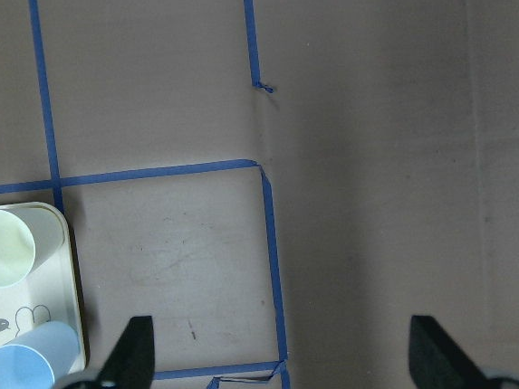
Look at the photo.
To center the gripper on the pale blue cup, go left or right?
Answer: Left
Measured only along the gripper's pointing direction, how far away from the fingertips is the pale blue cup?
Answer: 10.8 inches
